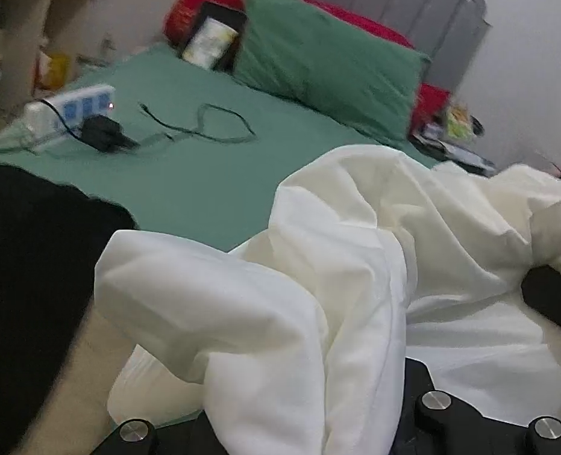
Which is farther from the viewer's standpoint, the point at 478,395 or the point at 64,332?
the point at 64,332

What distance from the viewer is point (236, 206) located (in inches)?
22.58

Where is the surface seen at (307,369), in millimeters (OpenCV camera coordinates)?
(5, 31, 77)

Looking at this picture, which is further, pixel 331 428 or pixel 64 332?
pixel 64 332

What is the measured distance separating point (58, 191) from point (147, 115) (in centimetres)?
49.6

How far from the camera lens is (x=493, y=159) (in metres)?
2.17

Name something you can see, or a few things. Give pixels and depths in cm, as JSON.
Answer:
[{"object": "large white garment", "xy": [344, 296], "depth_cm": 9.5}, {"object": "green bed", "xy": [199, 175], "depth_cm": 61.0}, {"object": "power strip", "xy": [67, 115], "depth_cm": 52.3}]

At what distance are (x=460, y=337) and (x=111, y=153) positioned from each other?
58.3 centimetres

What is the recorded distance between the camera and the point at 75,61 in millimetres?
1581

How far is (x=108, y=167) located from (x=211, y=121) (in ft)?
1.15

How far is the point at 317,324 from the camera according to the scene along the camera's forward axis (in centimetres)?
8.8

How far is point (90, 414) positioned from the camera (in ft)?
0.66

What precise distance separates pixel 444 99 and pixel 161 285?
1591mm

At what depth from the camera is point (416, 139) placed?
4.570ft

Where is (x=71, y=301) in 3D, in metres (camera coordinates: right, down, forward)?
(-0.158, 0.053, 0.243)

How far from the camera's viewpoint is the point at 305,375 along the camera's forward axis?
0.250ft

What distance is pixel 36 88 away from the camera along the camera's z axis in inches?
53.62
